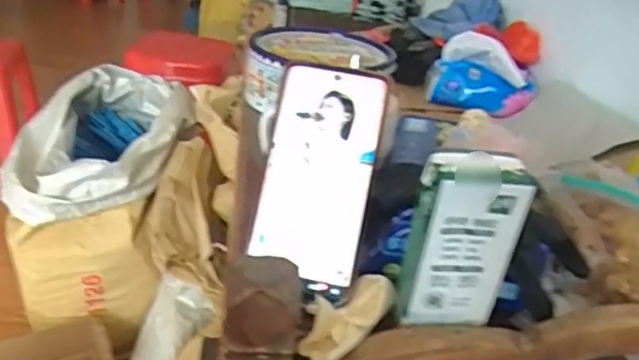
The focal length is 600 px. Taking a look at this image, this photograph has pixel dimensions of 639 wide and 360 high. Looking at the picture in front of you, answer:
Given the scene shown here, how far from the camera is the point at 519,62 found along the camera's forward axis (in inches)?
34.61

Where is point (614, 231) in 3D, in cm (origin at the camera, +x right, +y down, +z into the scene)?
(21.4, 3.7, 43.5)

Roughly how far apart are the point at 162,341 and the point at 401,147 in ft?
1.982

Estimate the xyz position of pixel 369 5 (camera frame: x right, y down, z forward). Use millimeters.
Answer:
(127, -446, 1534)

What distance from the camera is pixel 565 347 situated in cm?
39.0

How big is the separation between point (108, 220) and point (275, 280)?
78.9cm

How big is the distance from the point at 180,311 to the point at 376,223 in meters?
0.657

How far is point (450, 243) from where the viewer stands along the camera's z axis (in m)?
0.363

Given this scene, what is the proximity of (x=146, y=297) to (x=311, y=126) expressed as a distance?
2.659ft

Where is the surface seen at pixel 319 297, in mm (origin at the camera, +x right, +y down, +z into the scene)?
(0, 79, 404)

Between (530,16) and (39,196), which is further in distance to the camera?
(530,16)

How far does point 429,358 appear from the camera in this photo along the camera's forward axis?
0.381 meters

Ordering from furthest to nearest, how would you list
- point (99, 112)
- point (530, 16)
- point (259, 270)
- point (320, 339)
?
1. point (99, 112)
2. point (530, 16)
3. point (320, 339)
4. point (259, 270)

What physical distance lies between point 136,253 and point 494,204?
2.817 ft

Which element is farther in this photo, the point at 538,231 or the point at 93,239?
the point at 93,239

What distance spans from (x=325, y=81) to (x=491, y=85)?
511 mm

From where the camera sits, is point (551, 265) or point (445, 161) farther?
point (551, 265)

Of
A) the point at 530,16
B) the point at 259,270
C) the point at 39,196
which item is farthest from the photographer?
the point at 530,16

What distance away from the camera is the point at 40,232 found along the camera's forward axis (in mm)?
1025

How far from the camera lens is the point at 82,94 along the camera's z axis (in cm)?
126.7

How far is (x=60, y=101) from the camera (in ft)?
4.104

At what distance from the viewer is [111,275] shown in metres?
1.075

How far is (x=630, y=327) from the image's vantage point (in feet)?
1.269
